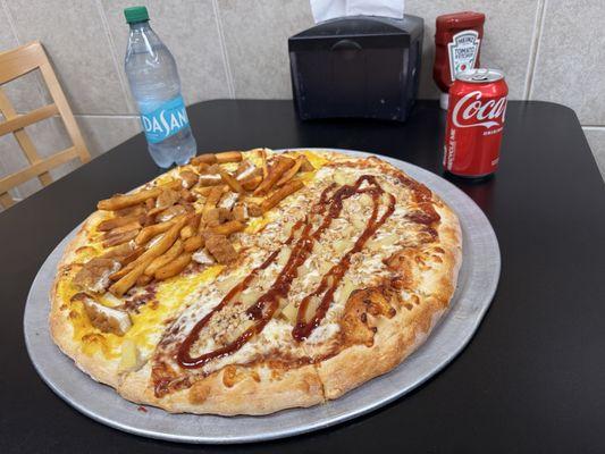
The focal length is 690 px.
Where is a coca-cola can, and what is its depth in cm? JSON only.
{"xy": [475, 123], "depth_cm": 75.6}
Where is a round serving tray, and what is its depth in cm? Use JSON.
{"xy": [296, 418], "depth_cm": 56.4}
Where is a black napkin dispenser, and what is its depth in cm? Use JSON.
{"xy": [356, 67], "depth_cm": 95.4}
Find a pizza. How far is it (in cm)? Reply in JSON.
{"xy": [254, 282], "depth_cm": 67.7}
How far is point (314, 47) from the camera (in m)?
0.95
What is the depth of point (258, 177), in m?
0.83
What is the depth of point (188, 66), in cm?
119.8
